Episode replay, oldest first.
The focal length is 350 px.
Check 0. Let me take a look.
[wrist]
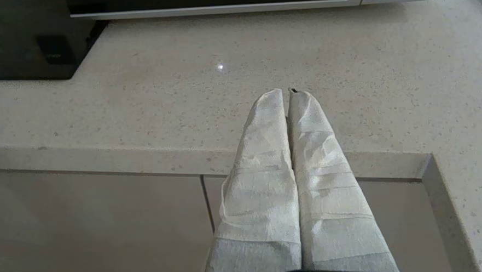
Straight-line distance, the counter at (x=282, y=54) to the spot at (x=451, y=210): 9.2 in.
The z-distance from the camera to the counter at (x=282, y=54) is 16.0 in.
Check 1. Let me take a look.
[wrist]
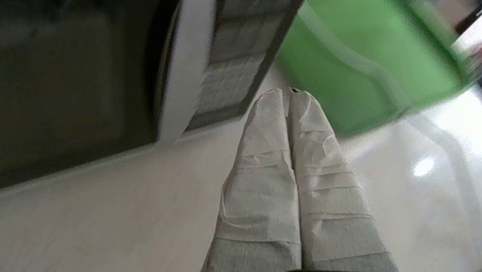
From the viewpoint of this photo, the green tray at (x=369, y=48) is 24.5 in away.
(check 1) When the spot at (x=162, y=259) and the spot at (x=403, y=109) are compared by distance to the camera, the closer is the spot at (x=162, y=259).
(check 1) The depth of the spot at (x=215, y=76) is 12.8 in.
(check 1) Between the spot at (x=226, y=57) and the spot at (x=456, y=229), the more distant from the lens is the spot at (x=456, y=229).
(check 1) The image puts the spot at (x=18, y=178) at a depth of 12.6 in.
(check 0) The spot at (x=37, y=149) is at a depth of 13.7 in.
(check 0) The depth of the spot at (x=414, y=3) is 18.3 in.
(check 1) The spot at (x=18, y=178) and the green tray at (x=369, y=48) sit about 22.1 in from each other.
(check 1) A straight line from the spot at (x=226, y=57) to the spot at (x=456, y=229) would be 16.8 in long.
